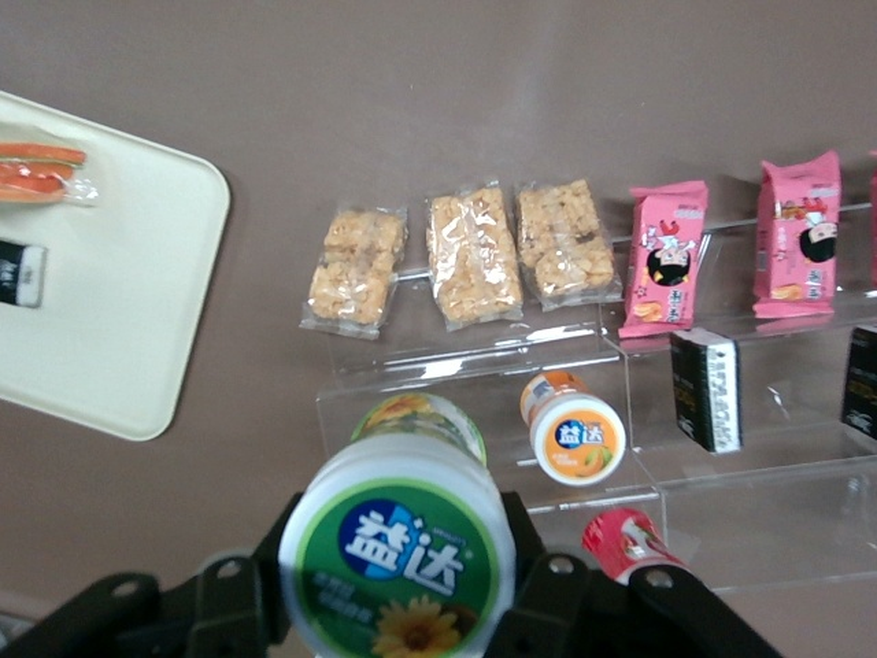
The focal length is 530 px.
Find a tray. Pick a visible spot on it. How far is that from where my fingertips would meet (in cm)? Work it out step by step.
Where the fingertips would meet: pixel (411, 511), depth ≈ 15.5 cm
Tray: pixel (96, 359), depth ≈ 48.6 cm
Ahead = object depth − fingertip depth = 48.6 − 15.5 = 33.1 cm
Right of the fingertips ≈ -31.3 cm
Down from the fingertips ≈ -2.5 cm
Straight-line distance = √(ahead² + right² + down²) = √(33.1² + (-31.3)² + (-2.5)²) = 45.6 cm
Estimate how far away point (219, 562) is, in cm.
10.7
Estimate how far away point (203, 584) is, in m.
0.100
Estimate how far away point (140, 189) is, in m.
0.465
